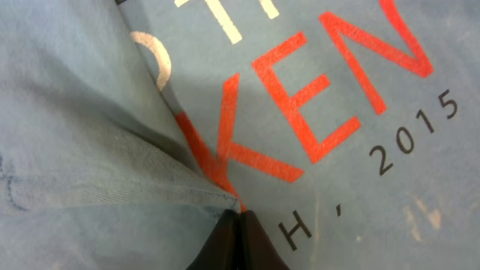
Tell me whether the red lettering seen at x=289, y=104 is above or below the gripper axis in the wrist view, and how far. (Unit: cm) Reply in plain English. Target offset 3.5 cm up.
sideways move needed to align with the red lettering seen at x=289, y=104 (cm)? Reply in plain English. About 2.4 cm right, I think.
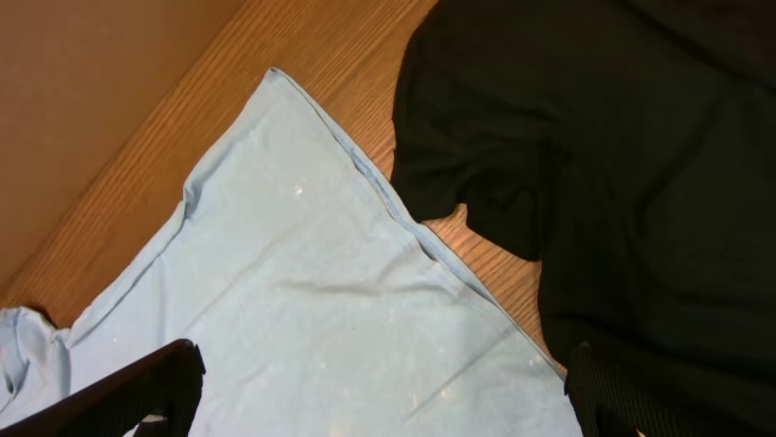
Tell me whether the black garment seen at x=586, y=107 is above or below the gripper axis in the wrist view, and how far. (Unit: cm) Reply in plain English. Target offset 1.4 cm up.
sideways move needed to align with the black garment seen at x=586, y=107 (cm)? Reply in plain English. About 18.0 cm right, I think.
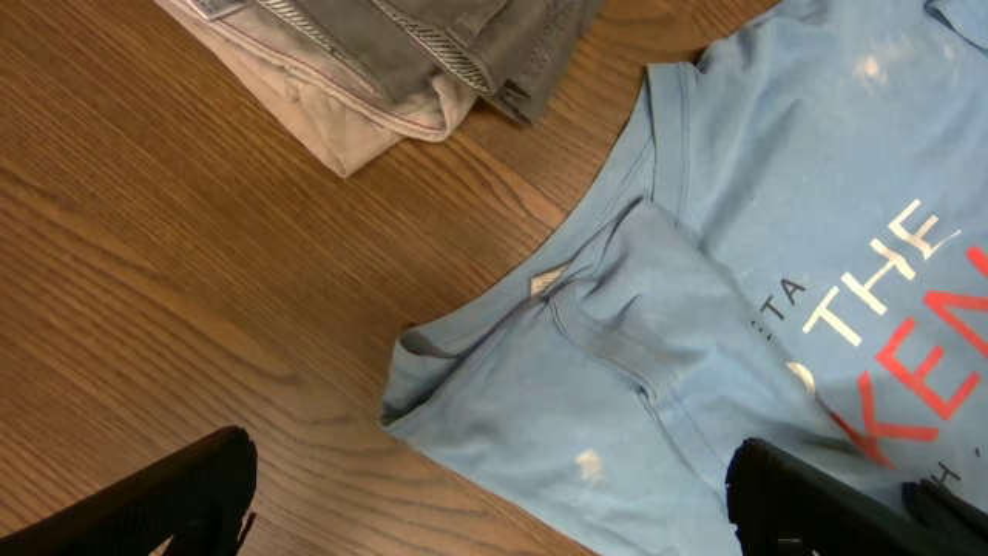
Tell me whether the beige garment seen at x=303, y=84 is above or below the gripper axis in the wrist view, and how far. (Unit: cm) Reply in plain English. Target offset 5.0 cm up.
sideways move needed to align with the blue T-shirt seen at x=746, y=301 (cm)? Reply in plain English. About 14.0 cm right, I think.
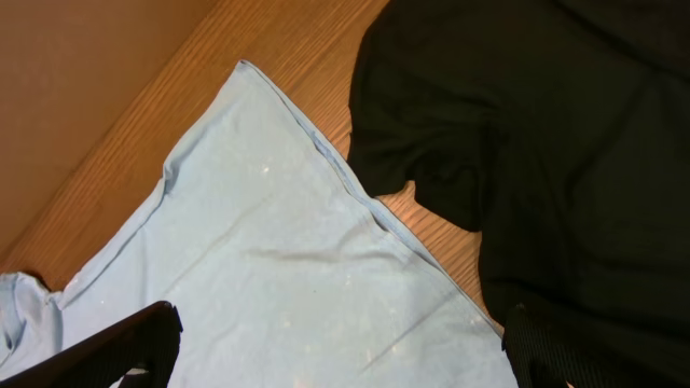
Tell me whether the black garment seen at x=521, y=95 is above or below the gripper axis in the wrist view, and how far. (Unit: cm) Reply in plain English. Target offset 1.4 cm up.
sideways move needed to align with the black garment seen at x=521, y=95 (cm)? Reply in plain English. About 18.0 cm right, I think.
